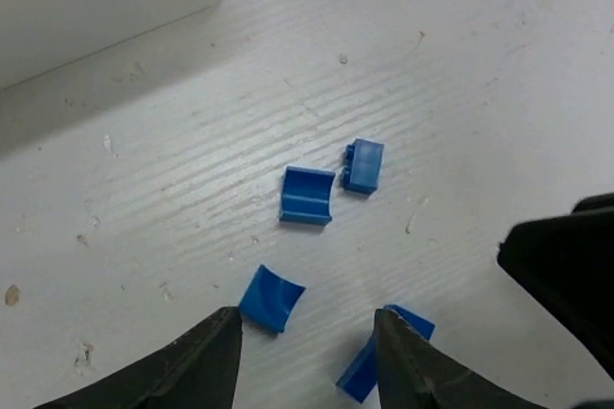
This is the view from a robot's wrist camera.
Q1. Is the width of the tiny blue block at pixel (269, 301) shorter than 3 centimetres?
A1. Yes.

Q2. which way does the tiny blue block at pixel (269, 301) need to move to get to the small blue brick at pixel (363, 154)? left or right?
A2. Right.

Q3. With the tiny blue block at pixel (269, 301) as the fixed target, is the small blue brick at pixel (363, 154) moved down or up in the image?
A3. Down.

